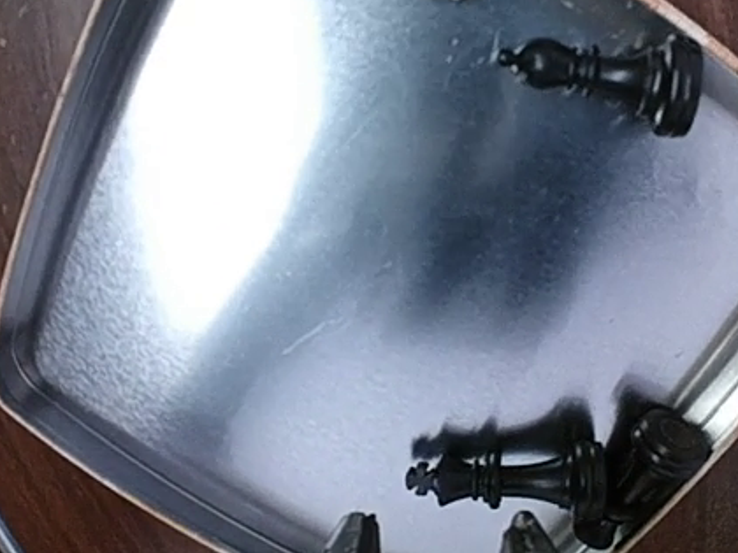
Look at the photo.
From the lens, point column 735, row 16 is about 10 cm away.
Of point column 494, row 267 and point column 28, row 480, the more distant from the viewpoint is point column 28, row 480.
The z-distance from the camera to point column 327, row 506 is 16 cm.
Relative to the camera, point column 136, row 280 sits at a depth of 14 cm.
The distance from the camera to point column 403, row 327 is 13 cm.
